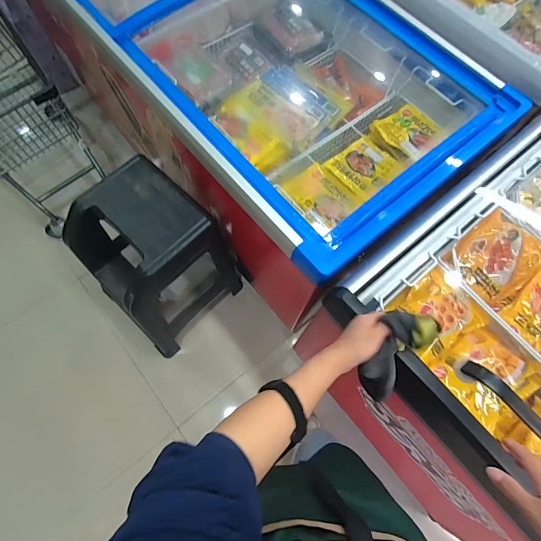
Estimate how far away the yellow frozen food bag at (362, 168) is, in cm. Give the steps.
Edges: (322, 165), (403, 170)
Real size ≈ 24.1 cm
Size in pixels = √((403 - 322)² + (170 - 165)²) = 81 px
Focal length ≈ 340 px
Distance from the camera = focal length · real size / size in pixels = 340 · 24.1 / 81 = 101.2 cm
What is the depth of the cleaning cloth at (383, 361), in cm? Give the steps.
Edges: (429, 315), (365, 392)
Real size ≈ 17.3 cm
Size in pixels = √((429 - 365)² + (392 - 315)²) = 100 px
Distance from the camera = focal length · real size / size in pixels = 340 · 17.3 / 100 = 58.8 cm
